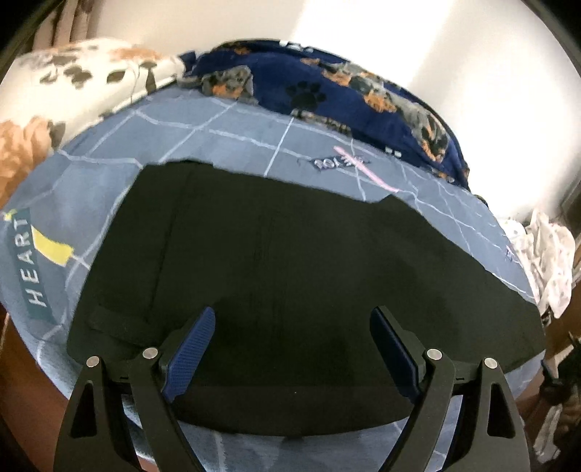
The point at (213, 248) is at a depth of fourteen centimetres.
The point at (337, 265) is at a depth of seventeen centimetres.
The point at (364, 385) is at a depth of eleven centimetres.
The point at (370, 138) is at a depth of forty-two centimetres.
